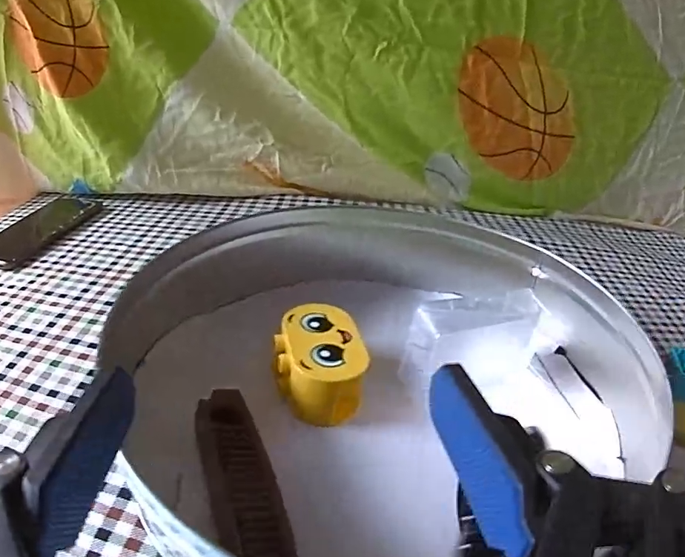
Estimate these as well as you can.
Prompt: I want to know how far point [336, 36] is from the camera.
A: 408 millimeters
B: 630 millimeters
Response: A

Prompt: how far apart point [336, 36] and point [199, 326]
A: 160 millimeters
B: 631 millimeters
C: 318 millimeters
Response: C

Prompt: what depth is point [482, 287] at
A: 685 millimeters
B: 1474 millimeters
C: 3173 millimeters
D: 318 millimeters
Response: D

Prompt: Nearer to camera: point [624, 86], or point [572, 412]?
A: point [572, 412]
B: point [624, 86]
Response: A

Prompt: How do point [302, 98] and point [301, 208] compare, which is closer to the camera?
A: point [302, 98]
B: point [301, 208]
Response: B

